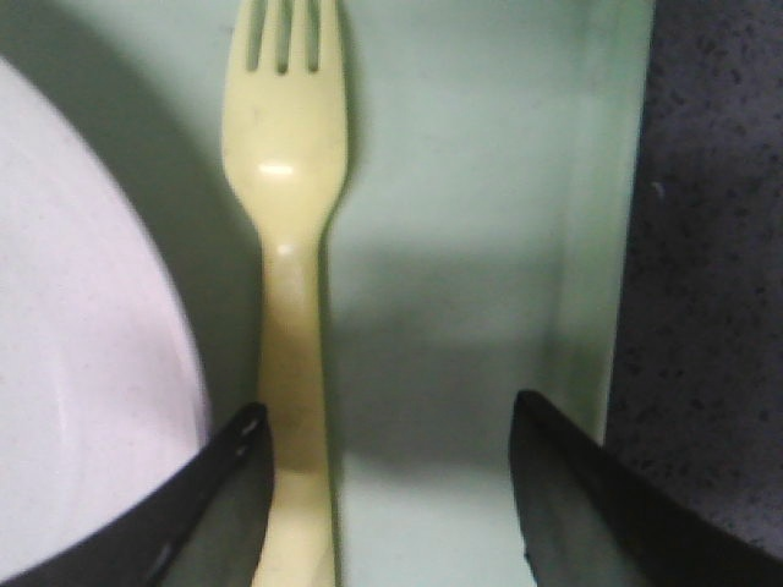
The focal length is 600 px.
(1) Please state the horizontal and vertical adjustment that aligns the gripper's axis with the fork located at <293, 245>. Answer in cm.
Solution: Shift 2.3 centimetres to the left and 3.3 centimetres up.
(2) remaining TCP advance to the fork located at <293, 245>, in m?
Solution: 0.022 metres or so.
